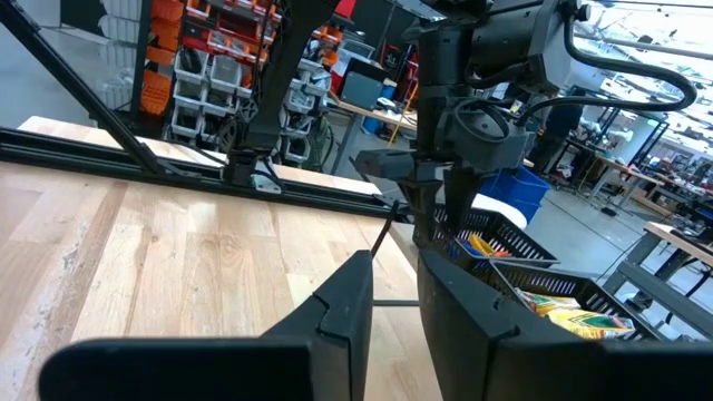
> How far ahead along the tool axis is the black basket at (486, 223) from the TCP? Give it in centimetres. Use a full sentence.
Along where the gripper points, the separation between its tips and the black basket at (486, 223) is 37.9 cm.
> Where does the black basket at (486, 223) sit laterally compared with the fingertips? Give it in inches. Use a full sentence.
Lining my fingers up with the black basket at (486, 223) takes a sideways move of 6.8 in right.
